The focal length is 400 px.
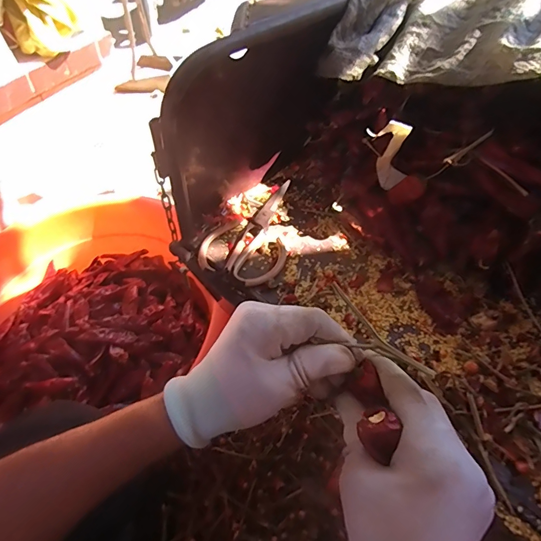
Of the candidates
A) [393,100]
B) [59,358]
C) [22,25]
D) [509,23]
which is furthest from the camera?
[22,25]

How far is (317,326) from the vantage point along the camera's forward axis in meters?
0.265

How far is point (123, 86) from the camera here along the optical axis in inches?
65.47

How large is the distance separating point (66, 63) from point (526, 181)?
135.7 cm

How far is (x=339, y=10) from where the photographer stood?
1.627ft

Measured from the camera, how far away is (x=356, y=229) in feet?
1.720

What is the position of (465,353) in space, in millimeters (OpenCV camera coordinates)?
(199, 85, 420)

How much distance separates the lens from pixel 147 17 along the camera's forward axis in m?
1.720

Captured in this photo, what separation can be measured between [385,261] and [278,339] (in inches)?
11.30

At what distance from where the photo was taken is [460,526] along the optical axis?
22.8 cm

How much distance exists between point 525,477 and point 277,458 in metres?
0.446

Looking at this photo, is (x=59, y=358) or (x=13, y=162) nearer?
(x=59, y=358)

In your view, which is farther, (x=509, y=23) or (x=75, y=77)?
(x=75, y=77)

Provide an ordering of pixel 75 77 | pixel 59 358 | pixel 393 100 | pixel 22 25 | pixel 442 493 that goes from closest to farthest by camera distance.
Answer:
pixel 442 493 < pixel 393 100 < pixel 59 358 < pixel 22 25 < pixel 75 77

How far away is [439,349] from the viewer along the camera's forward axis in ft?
1.387

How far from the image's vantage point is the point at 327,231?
1.771 feet

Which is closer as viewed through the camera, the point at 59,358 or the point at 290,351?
the point at 290,351

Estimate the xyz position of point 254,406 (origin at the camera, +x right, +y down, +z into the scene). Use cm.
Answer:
(-1.0, 8.8, 26.1)

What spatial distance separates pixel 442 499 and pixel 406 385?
62 mm

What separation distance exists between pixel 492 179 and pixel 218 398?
1.297 ft

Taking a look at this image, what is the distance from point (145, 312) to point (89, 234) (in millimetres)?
274

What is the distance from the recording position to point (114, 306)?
799 mm

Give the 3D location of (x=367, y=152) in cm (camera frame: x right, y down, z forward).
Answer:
(13.9, -17.1, 57.6)
